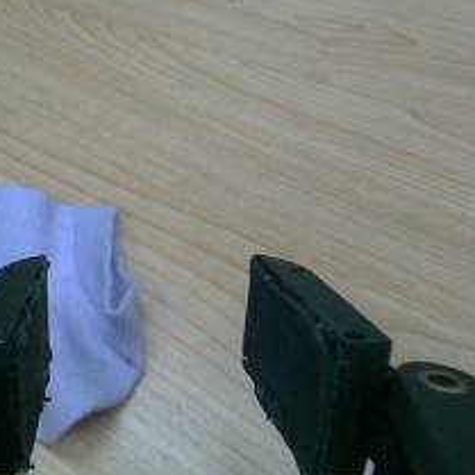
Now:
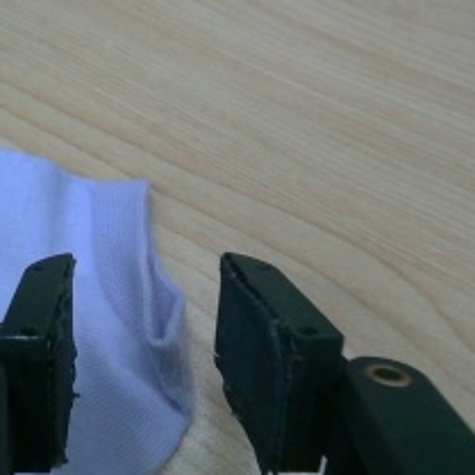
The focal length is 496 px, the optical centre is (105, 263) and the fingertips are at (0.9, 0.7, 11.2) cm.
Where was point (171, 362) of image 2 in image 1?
[123, 327]
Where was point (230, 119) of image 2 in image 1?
[182, 160]
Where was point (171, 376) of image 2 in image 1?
[124, 338]
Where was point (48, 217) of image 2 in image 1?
[42, 233]
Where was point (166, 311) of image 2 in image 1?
[122, 293]
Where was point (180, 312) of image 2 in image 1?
[132, 294]
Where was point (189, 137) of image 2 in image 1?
[150, 174]
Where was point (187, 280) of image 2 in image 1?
[144, 277]
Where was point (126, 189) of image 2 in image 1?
[99, 213]
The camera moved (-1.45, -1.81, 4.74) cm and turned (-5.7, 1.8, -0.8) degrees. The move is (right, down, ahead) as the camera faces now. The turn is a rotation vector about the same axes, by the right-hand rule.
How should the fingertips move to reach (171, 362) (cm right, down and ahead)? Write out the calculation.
Match in image 1: (123, 327)
Lens distortion: small
Corrected for the turn = (123, 327) rotated by (5.7, -1.8, 0.8) degrees = (107, 277)
Shift in y = 277 - 362 = -85 px
Pixels from centre = 277 - 263 = 14 px
Depth = (focal length * move down - pixels from centre * move ahead) / shift = (496 * (-1.81) - 14 * 4.74) / (-85) = (-897.76 - 66.36) / (-85) = -964.12 / (-85) = 11.3 cm
Right of the camera = (x - centre x) * depth / focal length = (171 - 105) * 11.3 / 496 = 1.5 cm
Down from the camera = (y - centre y) * depth / focal length = (362 - 263) * 11.3 / 496 = 2.3 cm
From the fingertips = (right, down, depth) - fingertips = (1.5, 2.3, 11.3) - (0.9, 0.7, 11.2) = (0.6, 1.6, 0.1) cm
Would the fingertips close on that exact spot? maybe
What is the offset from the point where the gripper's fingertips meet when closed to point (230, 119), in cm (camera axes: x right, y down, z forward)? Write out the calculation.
Match in image 1: (182, 160)
Lens distortion: small
Corrected for the turn = (182, 160) rotated by (5.7, -1.8, 0.8) degrees = (170, 109)
Shift in x = 170 - 230 = -60 px
Pixels from centre = 170 - 105 = 65 px
Depth = (focal length * move right - pixels from centre * move ahead) / shift = (496 * (-1.45) - 65 * 4.74) / (-60) = (-719.2 - 308.1) / (-60) = -1027.3 / (-60) = 17.1 cm
Right of the camera = (x - centre x) * depth / focal length = (230 - 105) * 17.1 / 496 = 4.3 cm
Down from the camera = (y - centre y) * depth / focal length = (119 - 263) * 17.1 / 496 = -5.0 cm
From the fingertips = (right, down, depth) - fingertips = (4.3, -5.0, 17.1) - (0.9, 0.7, 11.2) = (3.4, -5.7, 5.9) cm
Would the fingertips close on that exact spot? no
